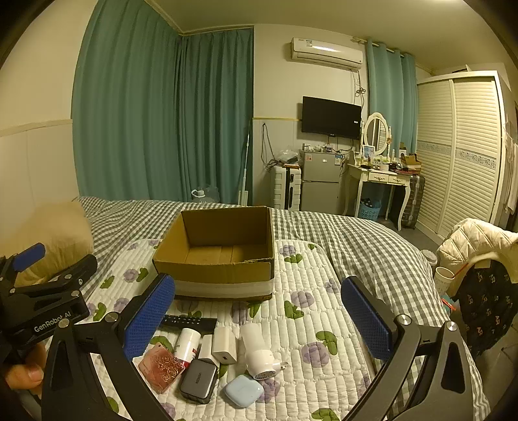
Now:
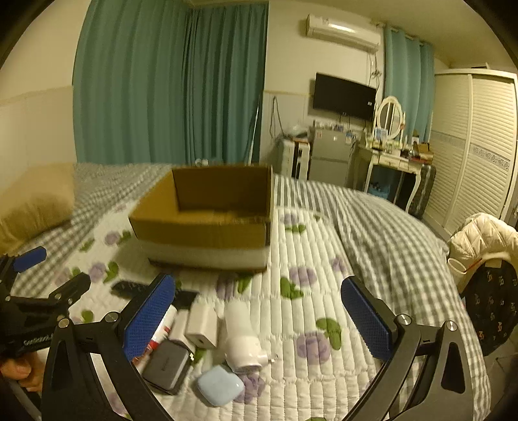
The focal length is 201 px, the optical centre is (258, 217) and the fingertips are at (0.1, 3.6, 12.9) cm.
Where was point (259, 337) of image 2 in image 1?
[271, 350]
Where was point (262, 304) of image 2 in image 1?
[271, 324]
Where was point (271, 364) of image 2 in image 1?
[283, 371]
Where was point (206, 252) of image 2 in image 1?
[220, 286]
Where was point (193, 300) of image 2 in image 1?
[214, 326]
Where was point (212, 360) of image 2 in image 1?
[235, 372]
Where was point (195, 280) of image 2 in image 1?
[213, 309]
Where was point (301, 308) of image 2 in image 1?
[303, 325]
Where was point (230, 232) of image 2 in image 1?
[241, 269]
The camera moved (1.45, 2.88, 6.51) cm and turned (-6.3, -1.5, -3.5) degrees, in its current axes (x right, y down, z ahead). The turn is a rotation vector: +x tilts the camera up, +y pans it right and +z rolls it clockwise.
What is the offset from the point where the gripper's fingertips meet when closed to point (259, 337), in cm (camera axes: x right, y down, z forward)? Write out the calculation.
Same point in image 1: (271, 350)
Lens distortion: too large to triangulate
Depth by eye ≈ 22.5 cm
Right of the camera ≈ 0.2 cm
Down from the camera ≈ 15.5 cm
From the fingertips = (right, down, depth) − fingertips = (0.2, 15.5, 22.5) − (0.1, 3.6, 12.9) = (0.1, 11.9, 9.6) cm
Would the fingertips close on that exact spot? no
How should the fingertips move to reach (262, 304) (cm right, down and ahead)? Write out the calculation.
Same point in image 1: (271, 324)
Lens distortion: too large to triangulate
Depth by eye ≈ 26.6 cm
Right of the camera ≈ 0.6 cm
Down from the camera ≈ 12.5 cm
From the fingertips = (right, down, depth) − fingertips = (0.6, 12.5, 26.6) − (0.1, 3.6, 12.9) = (0.5, 8.9, 13.7) cm
Would the fingertips close on that exact spot? no
